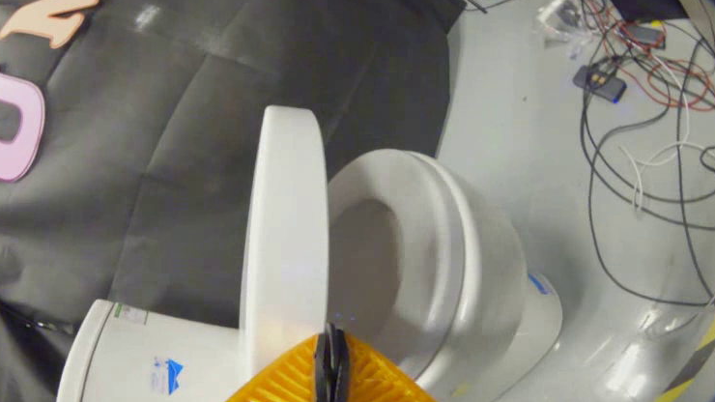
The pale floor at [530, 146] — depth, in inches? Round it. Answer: 23 in
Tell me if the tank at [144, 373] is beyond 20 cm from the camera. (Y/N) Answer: Y
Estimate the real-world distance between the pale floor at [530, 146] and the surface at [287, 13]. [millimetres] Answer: 641 mm
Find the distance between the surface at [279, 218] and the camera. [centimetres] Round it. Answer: 14 cm
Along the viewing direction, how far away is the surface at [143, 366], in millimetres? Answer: 309 mm
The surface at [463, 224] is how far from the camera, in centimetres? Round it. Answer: 20 cm
